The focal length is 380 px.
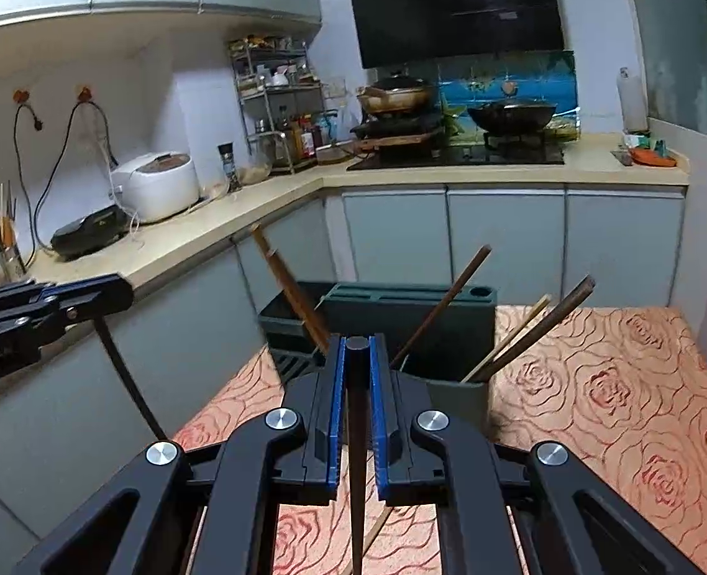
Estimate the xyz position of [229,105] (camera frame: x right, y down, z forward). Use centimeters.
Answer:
(-49.8, -71.2, 134.3)

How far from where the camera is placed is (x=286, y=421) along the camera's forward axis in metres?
0.08

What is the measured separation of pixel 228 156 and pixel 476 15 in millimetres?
1083

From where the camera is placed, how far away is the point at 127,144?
1.22 m

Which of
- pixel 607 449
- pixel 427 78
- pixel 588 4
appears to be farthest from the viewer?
pixel 427 78

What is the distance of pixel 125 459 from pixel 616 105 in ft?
6.45

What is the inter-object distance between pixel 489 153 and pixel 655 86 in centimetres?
72.5

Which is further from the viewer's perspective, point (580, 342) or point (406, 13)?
point (406, 13)

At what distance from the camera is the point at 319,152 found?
1.52 metres

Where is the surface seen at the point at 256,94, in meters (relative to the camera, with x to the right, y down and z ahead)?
(-0.387, -0.756, 1.342)

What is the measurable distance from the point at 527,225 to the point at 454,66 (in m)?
0.81

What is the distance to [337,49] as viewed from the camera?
5.068ft

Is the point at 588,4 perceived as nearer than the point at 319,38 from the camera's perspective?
Yes

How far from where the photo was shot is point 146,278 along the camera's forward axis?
737 mm

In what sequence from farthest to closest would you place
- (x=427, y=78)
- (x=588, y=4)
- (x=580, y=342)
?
1. (x=427, y=78)
2. (x=588, y=4)
3. (x=580, y=342)

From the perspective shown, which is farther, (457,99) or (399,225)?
(457,99)

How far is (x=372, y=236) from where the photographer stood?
4.274 feet

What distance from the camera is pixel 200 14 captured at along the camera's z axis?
0.96 m

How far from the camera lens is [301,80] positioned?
1499mm

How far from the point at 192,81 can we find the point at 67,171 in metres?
0.57

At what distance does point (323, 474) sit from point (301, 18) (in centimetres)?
178.5

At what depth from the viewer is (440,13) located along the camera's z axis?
117.5 cm

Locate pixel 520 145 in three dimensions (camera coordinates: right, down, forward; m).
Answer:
(0.595, -0.493, 1.195)
